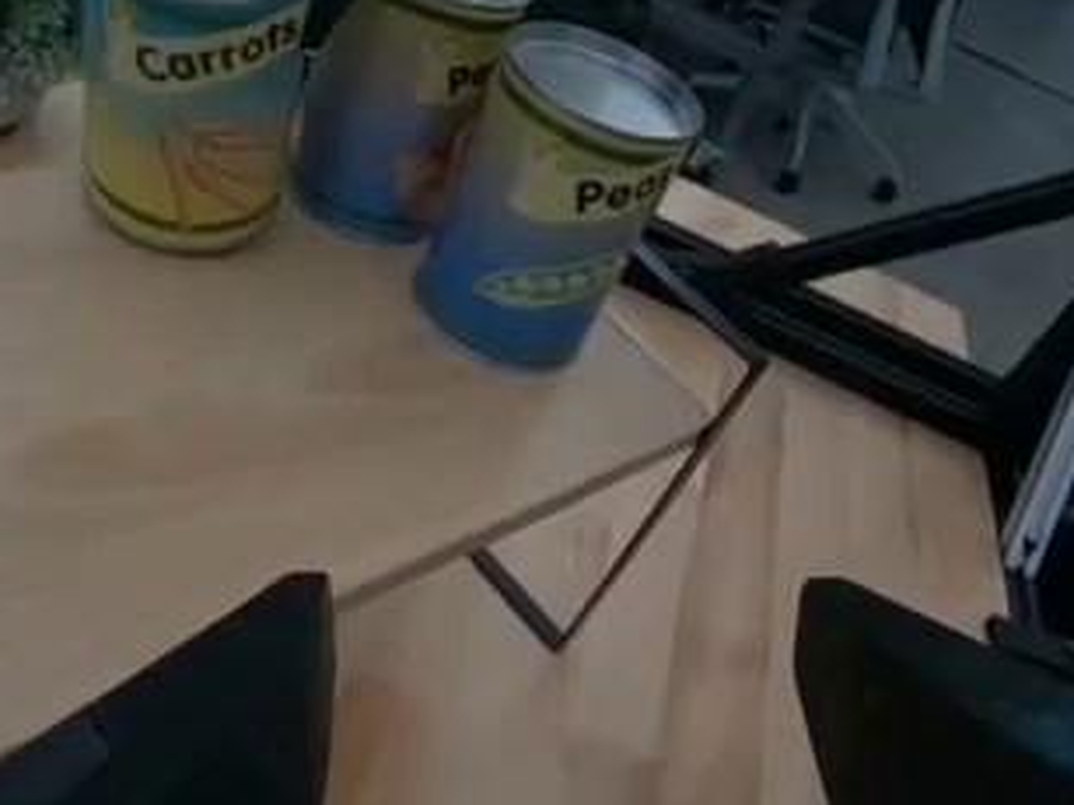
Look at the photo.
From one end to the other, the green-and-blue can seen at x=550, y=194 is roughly 11 cm.
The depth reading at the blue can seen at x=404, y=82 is 38 cm.
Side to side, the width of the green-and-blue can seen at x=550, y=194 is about 6 cm.
